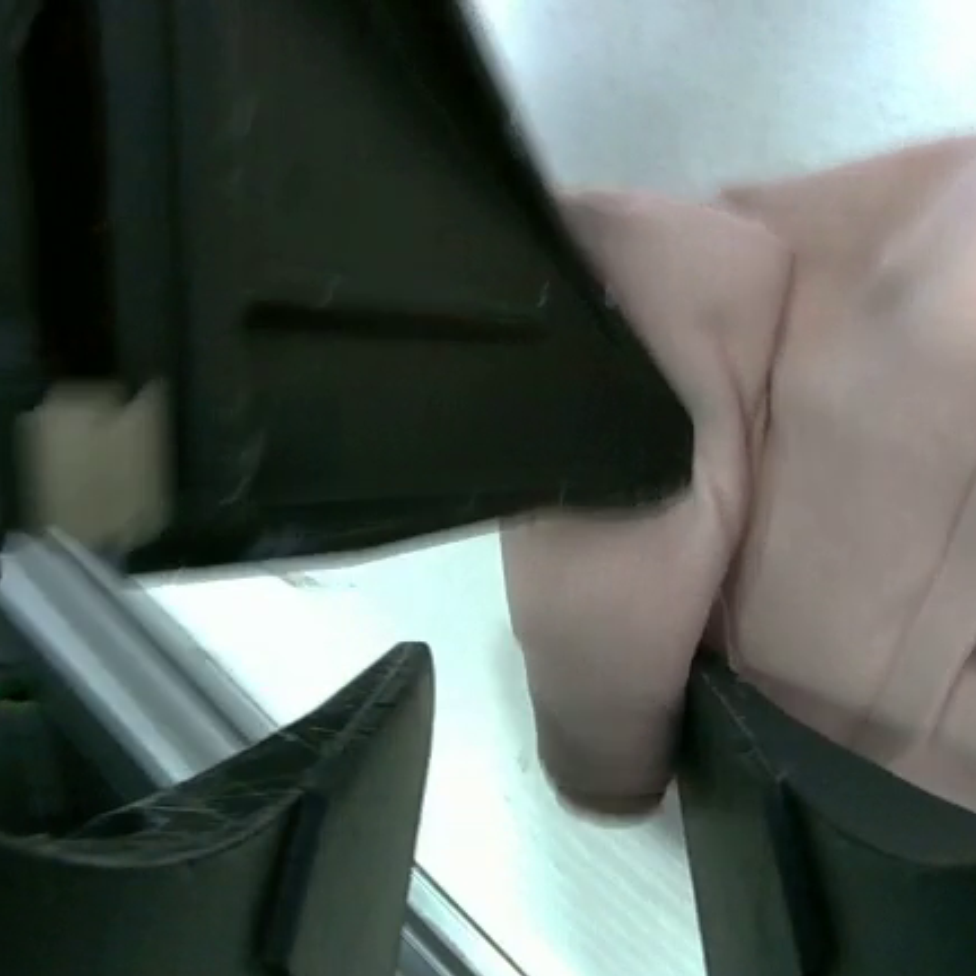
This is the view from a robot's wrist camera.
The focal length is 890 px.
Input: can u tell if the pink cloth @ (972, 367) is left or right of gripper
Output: Right.
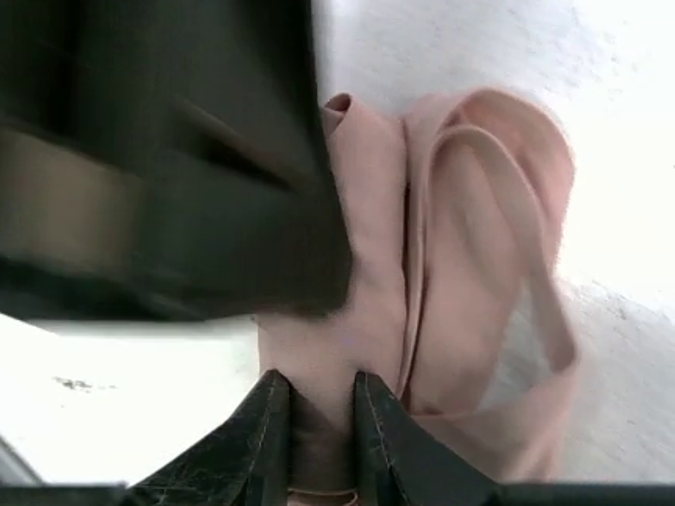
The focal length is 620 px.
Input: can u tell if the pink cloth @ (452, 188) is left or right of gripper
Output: Right.
